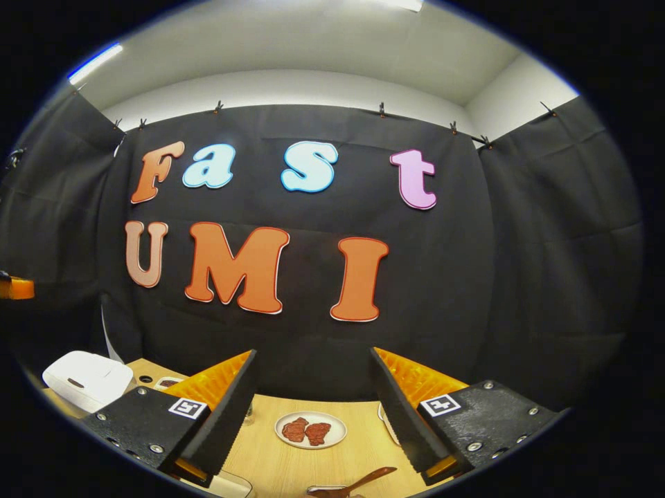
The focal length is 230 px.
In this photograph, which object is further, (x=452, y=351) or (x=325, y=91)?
(x=325, y=91)

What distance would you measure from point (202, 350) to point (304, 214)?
66.4 centimetres

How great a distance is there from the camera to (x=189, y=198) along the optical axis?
66.3cm

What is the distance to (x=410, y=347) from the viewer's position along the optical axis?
2.230ft

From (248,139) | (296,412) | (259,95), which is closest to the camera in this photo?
(296,412)

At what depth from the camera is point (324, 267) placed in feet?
2.26

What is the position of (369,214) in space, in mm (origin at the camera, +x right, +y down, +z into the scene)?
(125, -133, 726)

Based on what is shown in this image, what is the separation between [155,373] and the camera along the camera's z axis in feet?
1.70

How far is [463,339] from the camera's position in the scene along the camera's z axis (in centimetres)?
69.6

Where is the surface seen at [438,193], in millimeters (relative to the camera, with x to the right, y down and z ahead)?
(421, -247, 775)

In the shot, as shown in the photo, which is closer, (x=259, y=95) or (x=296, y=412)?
(x=296, y=412)

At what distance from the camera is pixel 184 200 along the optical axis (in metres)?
0.66

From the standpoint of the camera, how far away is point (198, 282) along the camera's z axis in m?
0.64

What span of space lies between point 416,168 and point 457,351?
83.1 centimetres

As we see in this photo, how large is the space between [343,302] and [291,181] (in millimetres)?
485

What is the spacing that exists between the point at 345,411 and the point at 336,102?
1448 millimetres

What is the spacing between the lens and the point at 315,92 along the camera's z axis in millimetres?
851
